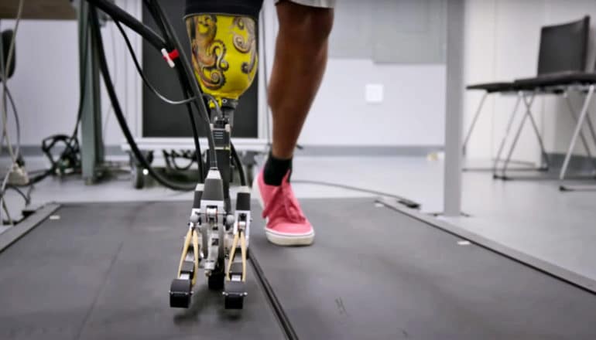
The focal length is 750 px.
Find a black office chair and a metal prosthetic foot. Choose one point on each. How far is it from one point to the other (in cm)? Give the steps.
Black office chair: at (550, 62), depth ≈ 336.4 cm
Metal prosthetic foot: at (238, 254), depth ≈ 125.2 cm
Gap across the image ≈ 137.6 cm
Depth gap = 336.4 - 125.2 = 211.2 cm
Distance = √(gap across the image² + depth gap²) = √(137.6² + 211.2²) = 252.1 cm
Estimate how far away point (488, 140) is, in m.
4.36
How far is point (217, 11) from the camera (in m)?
1.26
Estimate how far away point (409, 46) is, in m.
4.16
